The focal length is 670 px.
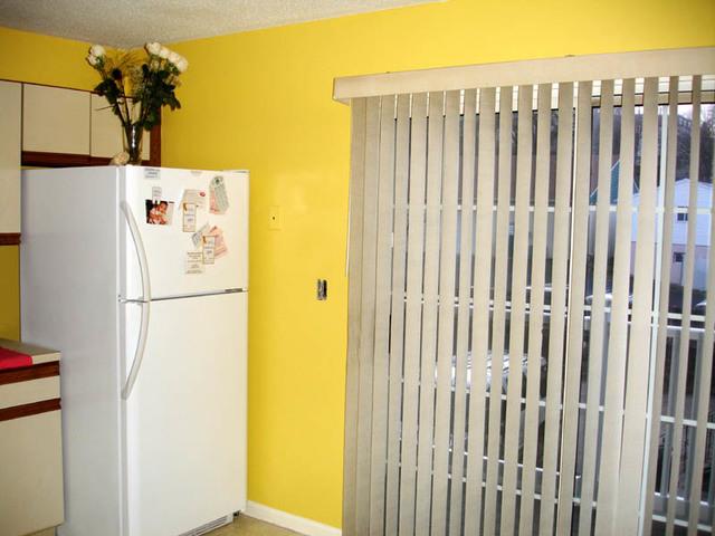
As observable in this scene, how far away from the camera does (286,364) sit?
3521mm

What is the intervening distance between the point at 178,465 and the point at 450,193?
5.89 feet

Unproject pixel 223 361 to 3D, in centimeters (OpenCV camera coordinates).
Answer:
(-67, 47, 336)

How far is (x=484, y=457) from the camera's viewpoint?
2867 mm

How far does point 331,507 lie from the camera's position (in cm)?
339

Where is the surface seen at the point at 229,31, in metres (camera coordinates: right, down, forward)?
(-0.68, -1.25, 3.56)

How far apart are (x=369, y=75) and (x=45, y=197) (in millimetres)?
1648

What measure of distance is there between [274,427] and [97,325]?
1.09m

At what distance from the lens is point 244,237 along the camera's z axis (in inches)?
134

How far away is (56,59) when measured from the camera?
3.69 meters

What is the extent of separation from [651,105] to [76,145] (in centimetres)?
272

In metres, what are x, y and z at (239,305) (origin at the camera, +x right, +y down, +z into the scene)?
(-0.60, 0.19, 3.41)

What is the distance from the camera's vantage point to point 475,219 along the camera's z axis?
283 centimetres

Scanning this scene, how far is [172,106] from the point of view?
11.2 ft

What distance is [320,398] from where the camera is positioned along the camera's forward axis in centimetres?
341

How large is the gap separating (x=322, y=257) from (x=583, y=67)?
1506mm

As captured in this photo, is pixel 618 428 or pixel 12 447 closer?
pixel 618 428

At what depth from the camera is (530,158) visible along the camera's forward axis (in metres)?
2.66

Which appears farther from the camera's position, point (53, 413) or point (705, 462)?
point (53, 413)

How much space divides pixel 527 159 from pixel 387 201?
2.15ft

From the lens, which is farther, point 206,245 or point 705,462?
point 206,245
